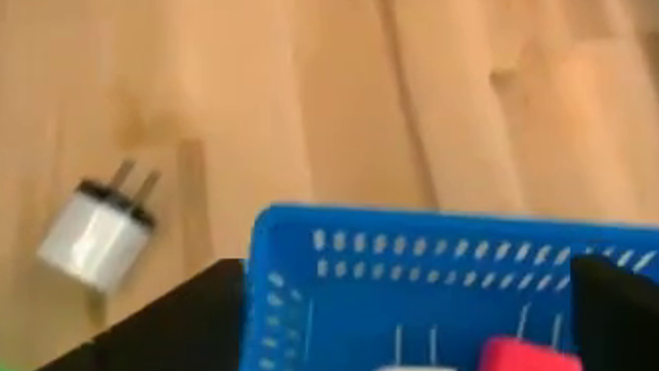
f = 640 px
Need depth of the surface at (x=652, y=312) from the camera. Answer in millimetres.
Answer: Around 80 mm.
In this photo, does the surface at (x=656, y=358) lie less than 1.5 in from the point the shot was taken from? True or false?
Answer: False.
